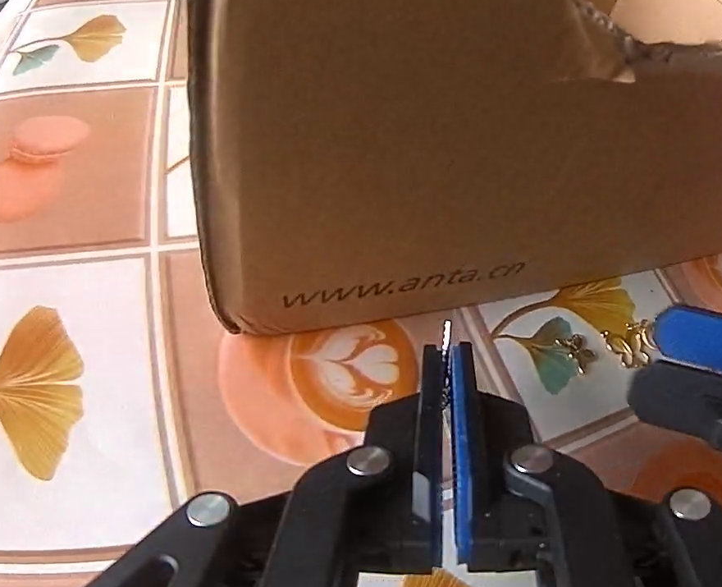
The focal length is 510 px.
1. Say the depth of the spot at 399,359. In mm, please.
153 mm
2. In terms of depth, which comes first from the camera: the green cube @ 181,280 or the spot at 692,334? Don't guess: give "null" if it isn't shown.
null
3. Give me the range from the camera to the spot at 542,116. In mm, please.
94 mm
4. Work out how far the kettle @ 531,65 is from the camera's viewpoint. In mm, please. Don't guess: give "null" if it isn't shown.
null
5. At which pixel can you see the cardboard box, and how far away, in mm? Don't guess: give "null" if it isn't shown.
479,149, 99 mm
